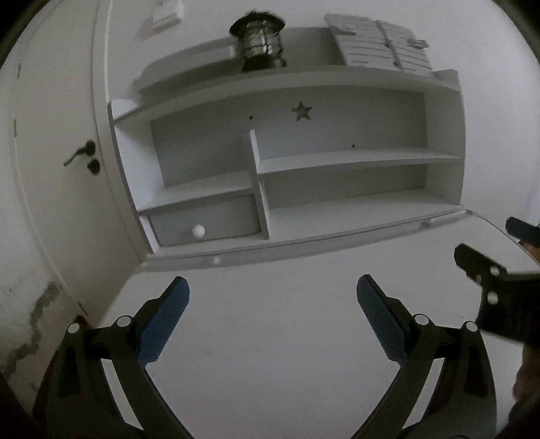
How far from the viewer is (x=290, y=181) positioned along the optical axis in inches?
18.92

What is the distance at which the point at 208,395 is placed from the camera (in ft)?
0.505
